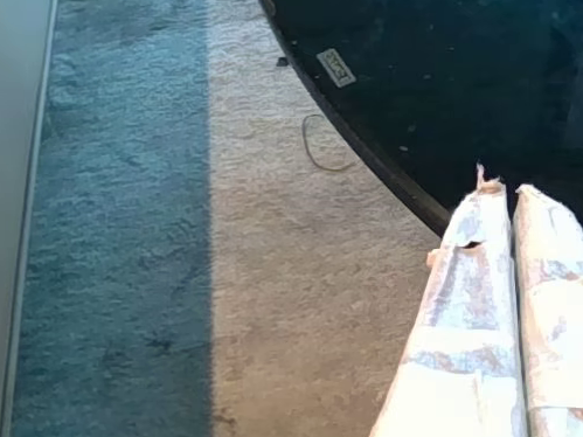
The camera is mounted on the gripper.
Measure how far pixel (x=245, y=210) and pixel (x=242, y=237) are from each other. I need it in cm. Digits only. 3.5
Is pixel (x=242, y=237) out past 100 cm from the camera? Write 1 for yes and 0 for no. 0
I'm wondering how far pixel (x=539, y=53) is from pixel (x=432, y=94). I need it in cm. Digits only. 5.9
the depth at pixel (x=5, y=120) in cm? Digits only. 68.9
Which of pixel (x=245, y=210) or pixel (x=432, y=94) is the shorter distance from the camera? pixel (x=432, y=94)
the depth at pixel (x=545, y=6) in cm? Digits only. 38.1
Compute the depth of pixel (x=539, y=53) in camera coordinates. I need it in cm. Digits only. 36.5
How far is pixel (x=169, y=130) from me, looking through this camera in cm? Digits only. 95.1
